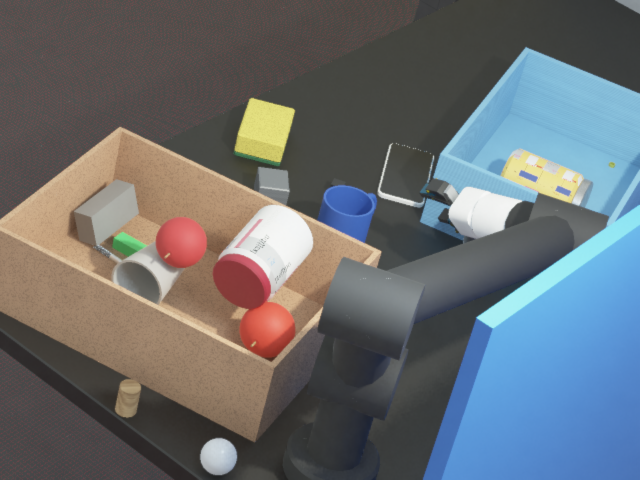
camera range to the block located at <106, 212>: 8.4 feet
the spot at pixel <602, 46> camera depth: 10.9 feet
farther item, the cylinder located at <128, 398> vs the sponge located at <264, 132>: The sponge
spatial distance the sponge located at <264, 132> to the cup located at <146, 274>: 1.3 feet
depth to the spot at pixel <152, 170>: 8.6 feet
